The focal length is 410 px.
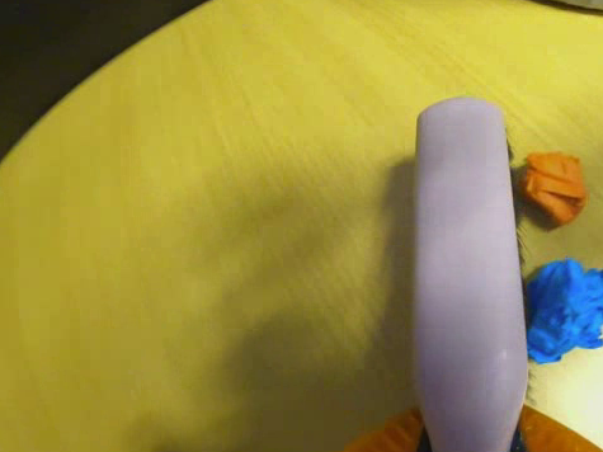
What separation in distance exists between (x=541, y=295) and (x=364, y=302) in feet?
0.249

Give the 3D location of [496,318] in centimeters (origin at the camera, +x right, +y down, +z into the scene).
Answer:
(5.3, 3.0, 10.1)

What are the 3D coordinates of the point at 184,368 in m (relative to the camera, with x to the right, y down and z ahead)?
(-0.068, 0.081, 0.199)

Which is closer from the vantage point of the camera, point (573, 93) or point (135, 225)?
point (573, 93)

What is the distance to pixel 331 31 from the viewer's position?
0.834 feet

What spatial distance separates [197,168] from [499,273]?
19.0 centimetres

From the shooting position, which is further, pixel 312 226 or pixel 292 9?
pixel 292 9

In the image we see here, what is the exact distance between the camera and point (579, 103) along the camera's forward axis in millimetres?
172

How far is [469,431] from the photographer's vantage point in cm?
9.0

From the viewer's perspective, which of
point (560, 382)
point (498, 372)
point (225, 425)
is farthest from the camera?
point (225, 425)

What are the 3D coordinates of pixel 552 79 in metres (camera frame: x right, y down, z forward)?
(0.134, -0.098, 0.183)

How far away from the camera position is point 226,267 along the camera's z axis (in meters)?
0.209

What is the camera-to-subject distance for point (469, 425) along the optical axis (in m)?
0.091

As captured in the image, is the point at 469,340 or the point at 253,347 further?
the point at 253,347

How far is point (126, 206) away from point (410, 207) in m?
0.185

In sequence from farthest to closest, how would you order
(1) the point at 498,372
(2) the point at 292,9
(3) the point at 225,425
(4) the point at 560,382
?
(2) the point at 292,9 > (3) the point at 225,425 > (4) the point at 560,382 > (1) the point at 498,372

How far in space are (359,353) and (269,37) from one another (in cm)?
24.9

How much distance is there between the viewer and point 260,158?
0.738 feet

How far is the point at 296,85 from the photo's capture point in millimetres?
240

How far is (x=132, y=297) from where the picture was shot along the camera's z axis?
22.5cm

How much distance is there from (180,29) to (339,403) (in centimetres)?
36.2

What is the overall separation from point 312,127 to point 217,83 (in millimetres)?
100

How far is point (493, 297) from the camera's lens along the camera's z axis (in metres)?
0.104
